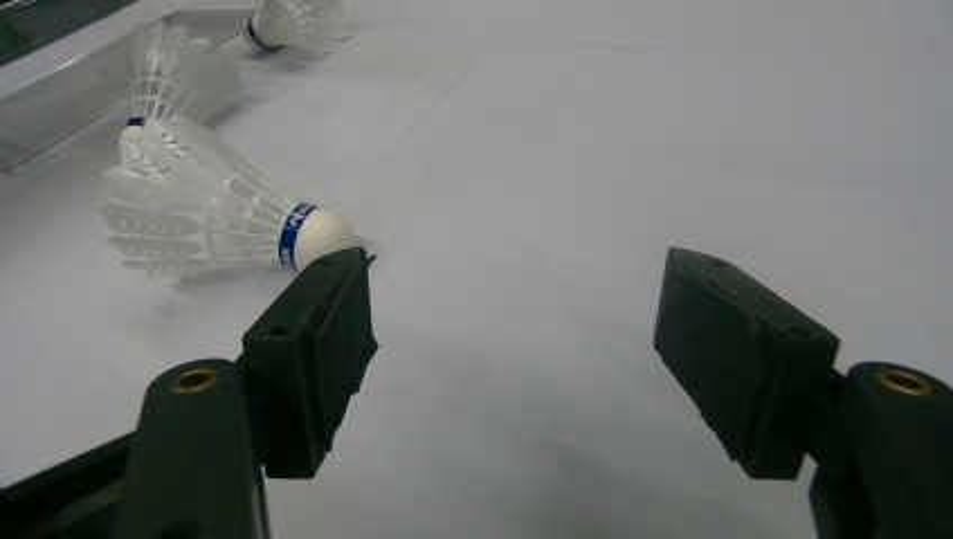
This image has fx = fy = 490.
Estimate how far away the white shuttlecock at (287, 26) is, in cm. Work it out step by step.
True size ≈ 7.3 cm
Edge pixels: (246, 26), (345, 26)
Size in the image = 345 − 246 = 99 px
Depth = focal length × true size ÷ size in the image = 490 × 7.3 ÷ 99 = 36.1 cm
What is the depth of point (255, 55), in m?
0.37
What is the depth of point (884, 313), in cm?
14.0
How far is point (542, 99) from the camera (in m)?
0.26
